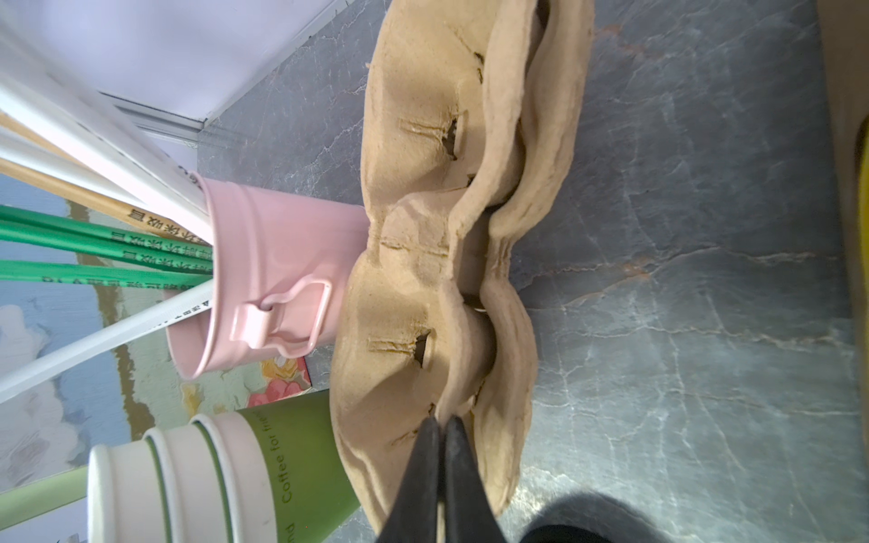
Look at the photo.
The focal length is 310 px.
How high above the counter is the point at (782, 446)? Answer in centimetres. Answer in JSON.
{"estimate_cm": 0.0}
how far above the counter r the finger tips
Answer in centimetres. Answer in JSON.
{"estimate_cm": 8.3}
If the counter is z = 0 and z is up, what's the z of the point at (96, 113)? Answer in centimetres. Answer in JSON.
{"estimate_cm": 14.7}
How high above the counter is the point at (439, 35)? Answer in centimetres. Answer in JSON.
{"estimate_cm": 5.6}
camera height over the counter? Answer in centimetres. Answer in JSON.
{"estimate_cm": 15.6}
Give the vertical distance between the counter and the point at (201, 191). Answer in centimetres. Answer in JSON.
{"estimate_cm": 11.8}
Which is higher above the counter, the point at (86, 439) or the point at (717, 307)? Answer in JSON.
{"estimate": "point at (86, 439)"}
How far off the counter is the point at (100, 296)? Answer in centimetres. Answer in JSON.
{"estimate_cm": 13.4}
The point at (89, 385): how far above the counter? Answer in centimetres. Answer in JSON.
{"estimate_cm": 14.1}
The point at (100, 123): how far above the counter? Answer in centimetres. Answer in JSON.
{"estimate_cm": 14.7}
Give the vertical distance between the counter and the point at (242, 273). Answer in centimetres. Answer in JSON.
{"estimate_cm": 10.7}
